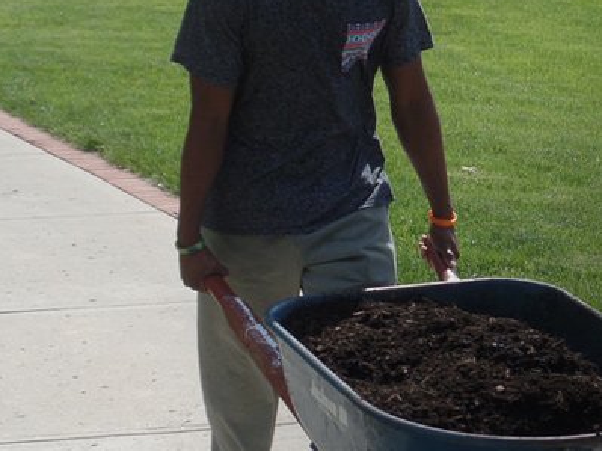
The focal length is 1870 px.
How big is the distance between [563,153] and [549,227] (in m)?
2.06

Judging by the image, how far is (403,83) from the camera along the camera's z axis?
16.0 ft

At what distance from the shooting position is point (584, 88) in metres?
13.8

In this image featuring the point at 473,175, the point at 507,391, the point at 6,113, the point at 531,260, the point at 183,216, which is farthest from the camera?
the point at 6,113

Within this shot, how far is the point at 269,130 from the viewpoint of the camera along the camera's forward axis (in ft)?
15.6

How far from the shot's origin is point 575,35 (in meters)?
16.8

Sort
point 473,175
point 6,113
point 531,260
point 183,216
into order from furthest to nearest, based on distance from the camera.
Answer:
point 6,113, point 473,175, point 531,260, point 183,216

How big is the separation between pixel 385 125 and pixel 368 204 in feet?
23.6

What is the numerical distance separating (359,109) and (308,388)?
1.12 m

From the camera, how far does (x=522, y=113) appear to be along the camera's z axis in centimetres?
1269

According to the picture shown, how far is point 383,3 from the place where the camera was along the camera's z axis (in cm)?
471

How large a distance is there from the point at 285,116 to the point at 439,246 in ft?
1.82

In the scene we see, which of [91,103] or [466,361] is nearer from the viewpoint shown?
[466,361]

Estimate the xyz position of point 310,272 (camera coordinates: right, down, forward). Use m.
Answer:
(0.02, 0.12, 4.89)

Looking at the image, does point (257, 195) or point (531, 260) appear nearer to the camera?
point (257, 195)

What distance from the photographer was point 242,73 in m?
4.70

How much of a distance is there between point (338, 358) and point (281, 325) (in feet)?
0.82

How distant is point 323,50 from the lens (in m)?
4.67

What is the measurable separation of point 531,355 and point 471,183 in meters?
6.48

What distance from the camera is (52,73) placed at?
48.0 feet

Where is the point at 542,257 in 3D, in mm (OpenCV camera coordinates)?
(1130, 150, 8724)

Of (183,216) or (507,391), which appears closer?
(507,391)

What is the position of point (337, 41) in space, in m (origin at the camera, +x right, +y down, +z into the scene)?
(0.09, -0.46, 4.67)
